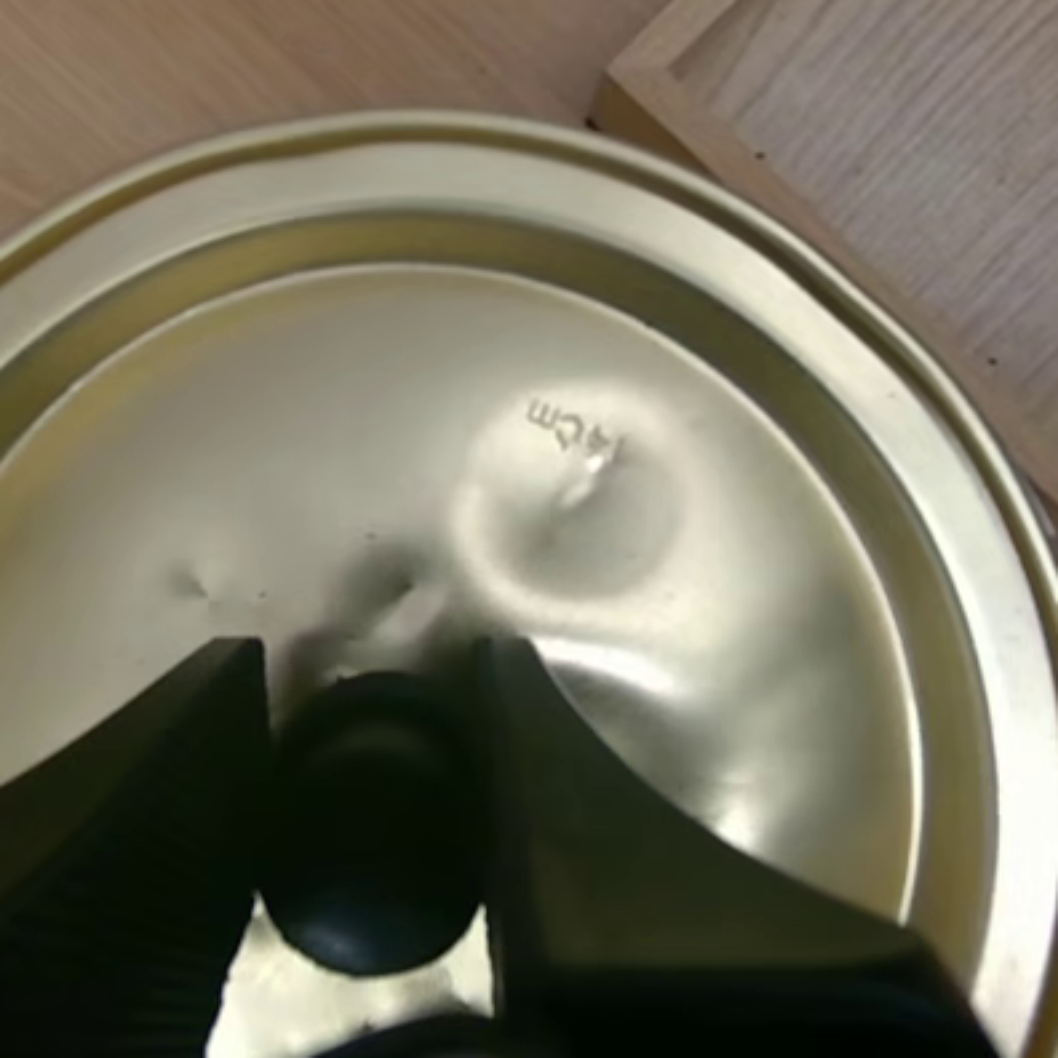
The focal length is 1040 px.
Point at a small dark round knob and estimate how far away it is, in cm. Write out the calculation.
Pixel: (378, 845)
Opposite edges: (374, 674), (374, 973)
Size in pixels = 973 - 674 = 299 px
Physical size ≈ 3.2 cm
Distance = focal length × physical size / size in pixels = 1040 × 3.2 / 299 = 11.1 cm
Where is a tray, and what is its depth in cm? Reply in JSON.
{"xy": [1013, 36], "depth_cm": 20.3}
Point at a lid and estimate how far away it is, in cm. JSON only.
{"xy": [372, 391], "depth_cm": 13.4}
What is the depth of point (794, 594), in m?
0.133
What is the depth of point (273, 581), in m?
0.134
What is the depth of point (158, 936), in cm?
9.1
